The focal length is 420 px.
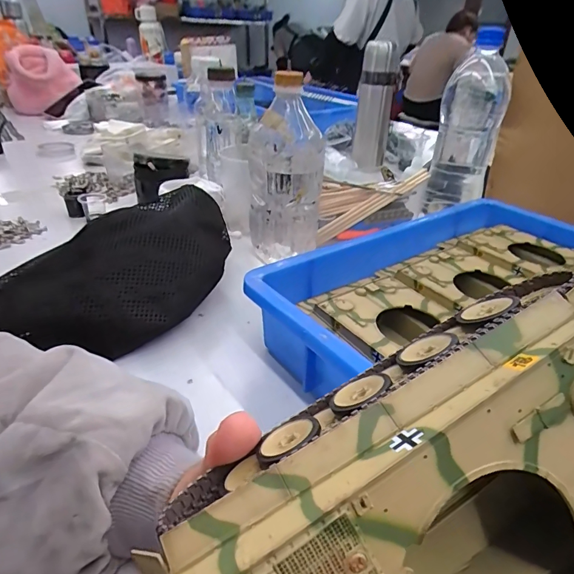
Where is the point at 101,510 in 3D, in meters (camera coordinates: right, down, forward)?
(-0.085, 0.103, 0.193)

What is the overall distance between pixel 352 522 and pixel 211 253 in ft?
1.133

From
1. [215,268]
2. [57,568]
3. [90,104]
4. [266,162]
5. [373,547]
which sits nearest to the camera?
[373,547]

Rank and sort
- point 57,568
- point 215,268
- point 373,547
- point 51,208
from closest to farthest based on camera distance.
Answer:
point 373,547 < point 57,568 < point 215,268 < point 51,208

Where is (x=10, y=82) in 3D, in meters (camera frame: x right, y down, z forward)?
(-0.723, -0.534, 1.102)

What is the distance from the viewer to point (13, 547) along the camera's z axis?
7.65 inches

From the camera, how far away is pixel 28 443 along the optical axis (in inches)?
8.04

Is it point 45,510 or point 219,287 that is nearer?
point 45,510

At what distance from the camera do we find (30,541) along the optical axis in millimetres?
193

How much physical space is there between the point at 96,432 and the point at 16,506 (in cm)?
4.8

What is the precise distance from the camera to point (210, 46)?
7.391 ft

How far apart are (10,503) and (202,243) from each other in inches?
10.53

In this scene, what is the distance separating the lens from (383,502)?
0.348ft

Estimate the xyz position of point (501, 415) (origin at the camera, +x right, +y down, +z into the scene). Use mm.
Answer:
(59, 36, 116)

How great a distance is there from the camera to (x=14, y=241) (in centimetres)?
53.7

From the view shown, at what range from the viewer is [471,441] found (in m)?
0.113

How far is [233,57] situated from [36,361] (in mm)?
2625

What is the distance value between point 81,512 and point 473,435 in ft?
0.568

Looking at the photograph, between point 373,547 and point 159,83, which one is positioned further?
point 159,83

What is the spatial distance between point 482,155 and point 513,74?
0.103 m

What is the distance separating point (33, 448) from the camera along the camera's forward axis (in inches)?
7.97

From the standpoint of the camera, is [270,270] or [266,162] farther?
[266,162]

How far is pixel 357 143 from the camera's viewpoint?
899mm
